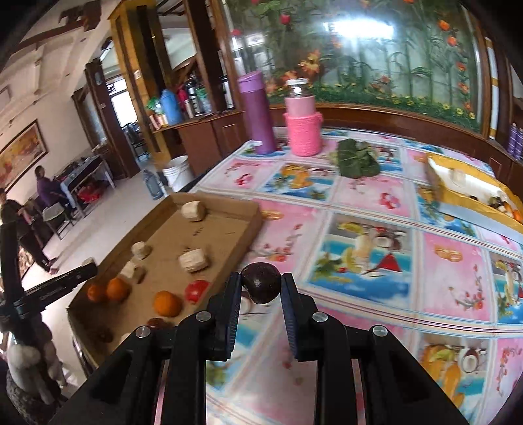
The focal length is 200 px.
Operator: The dark round fruit at [260, 278] or the purple flask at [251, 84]: which is more compact in the real world? Return JSON.
Robot: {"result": "dark round fruit"}
Operator: If the robot picked up the dark round fruit at [260, 278], which way would it have to carry it in the image to reach the purple flask, down or up? Return JSON.
Robot: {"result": "up"}
Operator: The cardboard tray at [231, 225] is staying where it is; to get the dark round fruit at [260, 278] there, must it go farther from the camera or closer to it? Return JSON.
Robot: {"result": "farther"}
Operator: which direction in depth does the dark round fruit at [260, 278] travel to get to the purple flask: farther from the camera or closer to it? Return JSON.
Robot: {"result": "farther"}
Operator: Against the cardboard tray at [231, 225], is the purple flask down or up in the picture? Return JSON.
Robot: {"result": "up"}
